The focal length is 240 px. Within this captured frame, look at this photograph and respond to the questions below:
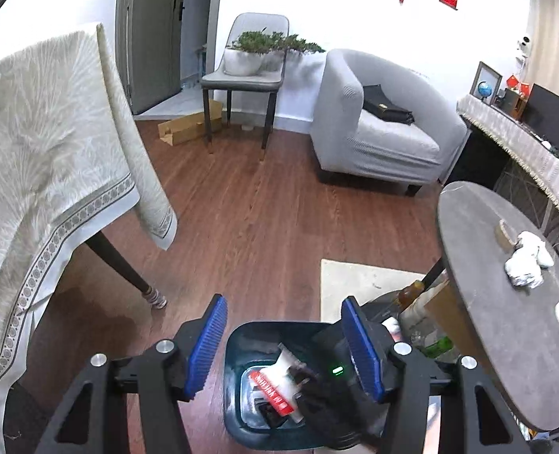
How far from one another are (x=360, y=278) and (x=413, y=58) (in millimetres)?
1435

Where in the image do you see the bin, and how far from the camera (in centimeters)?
[238, 371], 54.1 centimeters

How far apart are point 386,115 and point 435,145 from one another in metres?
0.29

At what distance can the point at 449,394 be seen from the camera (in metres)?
0.06

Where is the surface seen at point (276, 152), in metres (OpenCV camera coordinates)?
(-0.019, -0.435, 1.372)

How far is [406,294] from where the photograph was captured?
0.53 metres

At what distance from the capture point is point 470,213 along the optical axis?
0.29 m

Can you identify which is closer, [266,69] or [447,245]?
[447,245]

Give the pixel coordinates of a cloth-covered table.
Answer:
(28, 153)

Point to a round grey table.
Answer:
(504, 332)

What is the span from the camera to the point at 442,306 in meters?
0.32

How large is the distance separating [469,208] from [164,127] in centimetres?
163.2

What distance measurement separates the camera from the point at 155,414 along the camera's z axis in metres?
0.04

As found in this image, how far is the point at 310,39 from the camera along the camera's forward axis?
116.4cm

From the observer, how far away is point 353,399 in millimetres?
126

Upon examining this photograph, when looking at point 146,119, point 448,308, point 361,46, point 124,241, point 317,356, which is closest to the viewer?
point 317,356

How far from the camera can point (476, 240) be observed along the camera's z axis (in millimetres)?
247

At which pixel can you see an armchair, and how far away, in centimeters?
(377, 134), 93.9 centimeters

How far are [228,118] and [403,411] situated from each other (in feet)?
5.66

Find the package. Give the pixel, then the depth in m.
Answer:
(274, 387), 0.251 m

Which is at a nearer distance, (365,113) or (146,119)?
(365,113)

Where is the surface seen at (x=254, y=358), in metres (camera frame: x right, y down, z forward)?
(-0.065, 0.335, 0.556)
